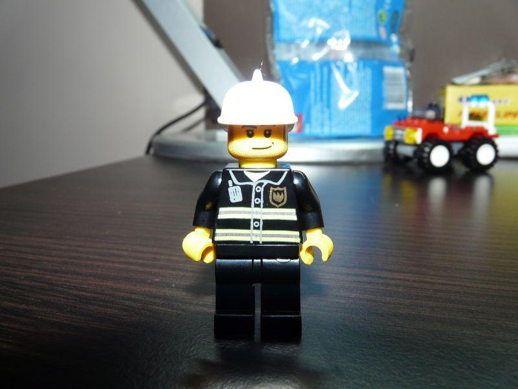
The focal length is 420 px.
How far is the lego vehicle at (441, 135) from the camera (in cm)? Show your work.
Edges: (383, 138), (499, 135)
Actual size ≈ 8.1 cm
Size in pixels = √((499 - 383)² + (138 - 135)²) = 116 px
Depth = focal length · actual size / size in pixels = 420 · 8.1 / 116 = 29.3 cm
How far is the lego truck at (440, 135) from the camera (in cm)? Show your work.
Edges: (383, 136), (498, 134)
Actual size ≈ 8.0 cm
Size in pixels = √((498 - 383)² + (136 - 134)²) = 115 px
Depth = focal length · actual size / size in pixels = 420 · 8.0 / 115 = 29.2 cm
